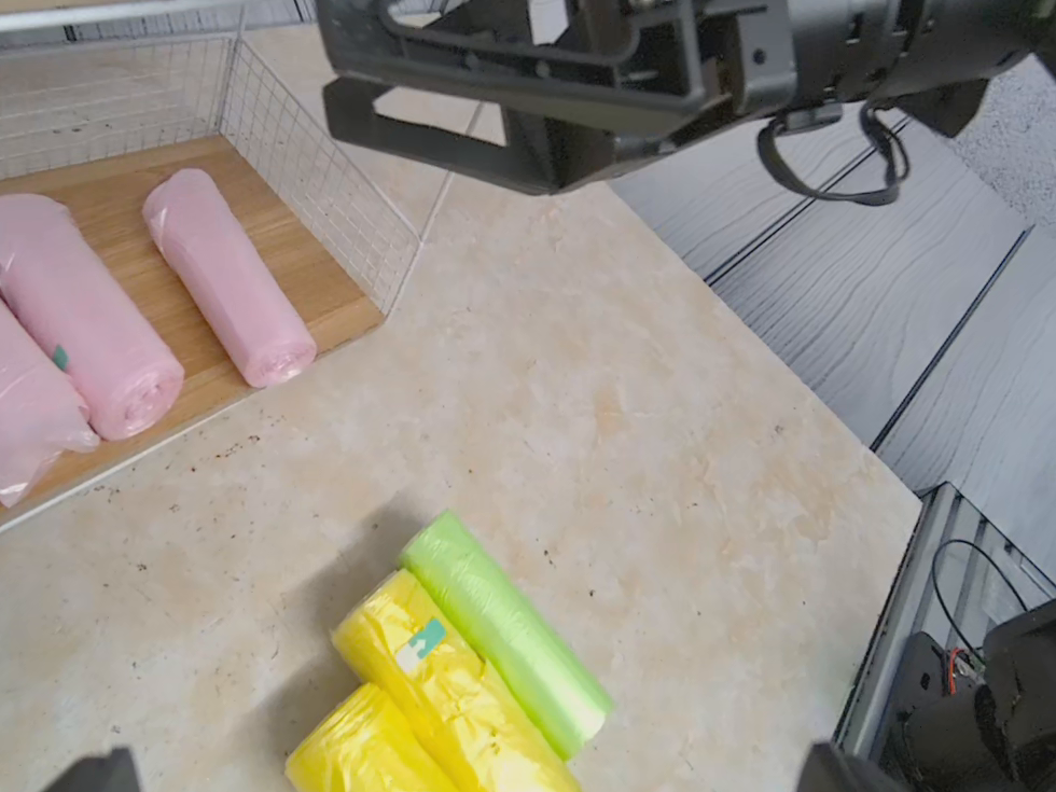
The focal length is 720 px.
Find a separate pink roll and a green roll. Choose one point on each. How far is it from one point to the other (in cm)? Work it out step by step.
Separate pink roll: at (189, 217), depth: about 41.6 cm
Green roll: at (483, 603), depth: about 36.4 cm
Gap in the image plane: about 25.4 cm
Depth gap = 41.6 - 36.4 = 5.2 cm
Distance = sqrt(gap in the image plane^2 + depth gap^2) = sqrt(25.4^2 + 5.2^2) = 25.9 cm
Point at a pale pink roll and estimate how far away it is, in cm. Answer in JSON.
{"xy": [9, 405], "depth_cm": 31.0}
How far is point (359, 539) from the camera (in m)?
0.406
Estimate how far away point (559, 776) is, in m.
0.331
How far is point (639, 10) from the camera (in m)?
0.149
